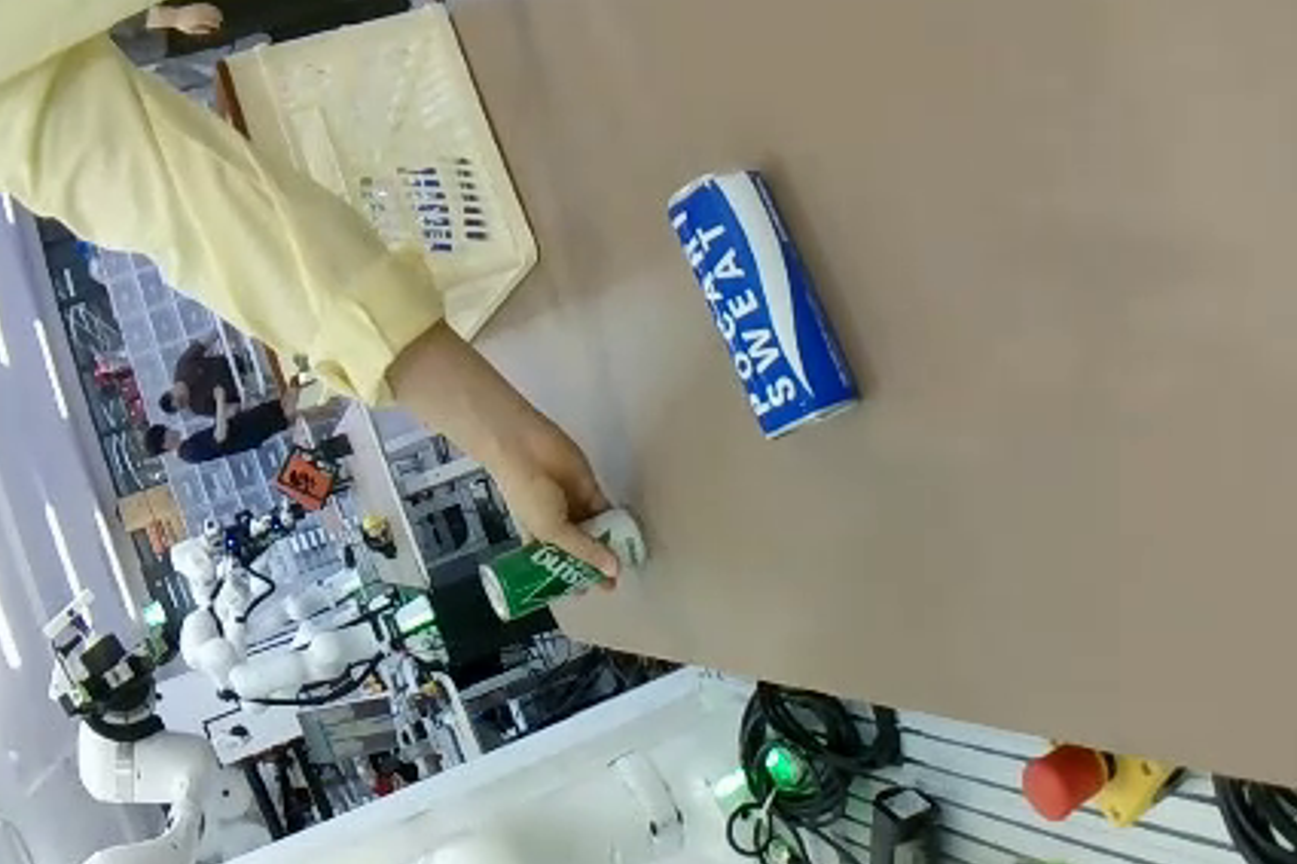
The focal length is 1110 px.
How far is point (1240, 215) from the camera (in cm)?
29.7
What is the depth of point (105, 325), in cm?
442.7
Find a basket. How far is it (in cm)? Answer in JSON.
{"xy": [370, 108], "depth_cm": 79.1}
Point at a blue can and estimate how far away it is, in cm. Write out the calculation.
Location: (743, 257)
Edges: (709, 174), (813, 419)
Span in the image = √((813 - 709)² + (419 - 174)²) = 266 px
Real span ≈ 12.9 cm
Distance = focal length × real span / span in the image = 1110 × 12.9 / 266 = 53.8 cm
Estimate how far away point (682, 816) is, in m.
1.06
